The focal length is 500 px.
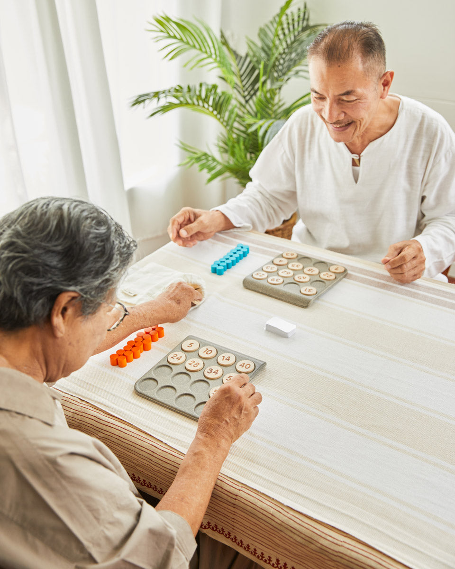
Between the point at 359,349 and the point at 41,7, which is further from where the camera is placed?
the point at 41,7

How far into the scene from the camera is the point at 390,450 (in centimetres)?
103

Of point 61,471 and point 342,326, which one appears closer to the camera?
point 61,471

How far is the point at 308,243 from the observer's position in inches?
87.2

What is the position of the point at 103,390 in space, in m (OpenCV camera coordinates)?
(-0.30, 0.25, 1.18)

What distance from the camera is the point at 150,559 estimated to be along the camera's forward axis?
81cm

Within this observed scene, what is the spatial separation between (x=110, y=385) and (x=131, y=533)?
1.49 feet

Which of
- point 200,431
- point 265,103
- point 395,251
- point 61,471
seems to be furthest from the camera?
point 265,103

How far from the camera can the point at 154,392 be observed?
1.15m

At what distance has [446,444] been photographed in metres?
1.04

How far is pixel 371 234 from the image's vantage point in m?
2.02

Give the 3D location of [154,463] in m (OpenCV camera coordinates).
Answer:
(-0.15, 0.37, 1.03)

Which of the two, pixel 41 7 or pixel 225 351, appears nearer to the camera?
pixel 225 351

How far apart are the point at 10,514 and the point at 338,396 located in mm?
723

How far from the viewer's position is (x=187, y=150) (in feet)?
10.4

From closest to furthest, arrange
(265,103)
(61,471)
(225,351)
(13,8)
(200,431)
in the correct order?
(61,471) → (200,431) → (225,351) → (13,8) → (265,103)

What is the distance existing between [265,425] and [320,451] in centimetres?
13

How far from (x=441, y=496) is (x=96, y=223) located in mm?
801

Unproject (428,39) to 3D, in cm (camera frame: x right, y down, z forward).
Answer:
(112, -136, 278)

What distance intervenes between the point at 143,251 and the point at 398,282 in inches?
82.4

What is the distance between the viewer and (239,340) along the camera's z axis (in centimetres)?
133

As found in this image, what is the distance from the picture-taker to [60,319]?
0.80 meters

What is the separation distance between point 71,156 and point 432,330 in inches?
76.6
